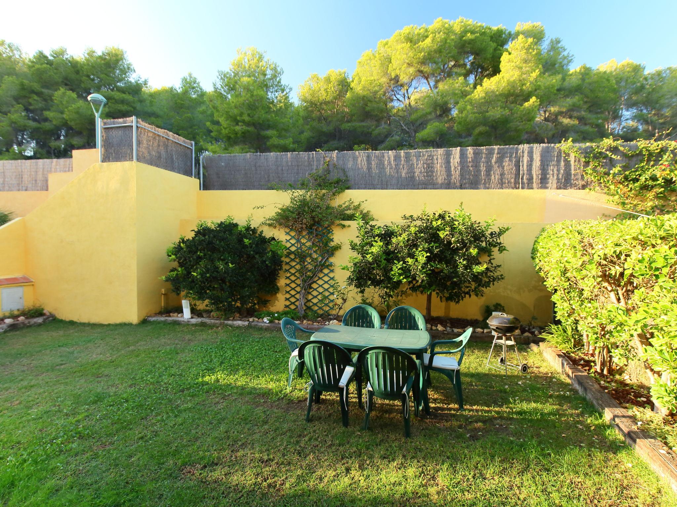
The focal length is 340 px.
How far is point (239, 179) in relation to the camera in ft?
25.5

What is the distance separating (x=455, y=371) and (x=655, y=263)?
5.33 ft

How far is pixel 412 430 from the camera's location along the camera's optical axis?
8.82ft

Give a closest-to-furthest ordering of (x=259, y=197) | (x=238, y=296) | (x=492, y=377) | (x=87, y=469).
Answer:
1. (x=87, y=469)
2. (x=492, y=377)
3. (x=238, y=296)
4. (x=259, y=197)

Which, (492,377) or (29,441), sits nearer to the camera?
(29,441)

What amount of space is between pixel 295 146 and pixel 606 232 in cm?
1022

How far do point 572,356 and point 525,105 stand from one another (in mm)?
8394

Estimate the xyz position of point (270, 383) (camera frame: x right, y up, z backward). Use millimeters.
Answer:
(-704, -1348, -3502)

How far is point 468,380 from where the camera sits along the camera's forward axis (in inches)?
144

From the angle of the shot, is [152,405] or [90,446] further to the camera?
[152,405]

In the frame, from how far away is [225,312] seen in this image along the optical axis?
5.88 metres

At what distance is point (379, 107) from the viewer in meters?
12.8

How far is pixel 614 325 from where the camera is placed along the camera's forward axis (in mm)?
2852

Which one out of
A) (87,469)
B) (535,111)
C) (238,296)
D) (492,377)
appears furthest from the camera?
(535,111)

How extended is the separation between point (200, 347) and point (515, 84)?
36.8ft

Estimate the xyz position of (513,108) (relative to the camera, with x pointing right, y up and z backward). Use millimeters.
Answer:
(5191, 4307, -10039)

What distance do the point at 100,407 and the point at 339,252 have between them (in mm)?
4113

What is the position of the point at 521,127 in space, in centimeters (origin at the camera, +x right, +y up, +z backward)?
(537, 370, -992)

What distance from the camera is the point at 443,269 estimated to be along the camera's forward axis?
478 cm

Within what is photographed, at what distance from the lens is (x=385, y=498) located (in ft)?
6.35

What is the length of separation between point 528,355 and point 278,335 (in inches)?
140

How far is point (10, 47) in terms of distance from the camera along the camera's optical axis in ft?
40.5

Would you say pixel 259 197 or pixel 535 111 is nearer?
pixel 259 197
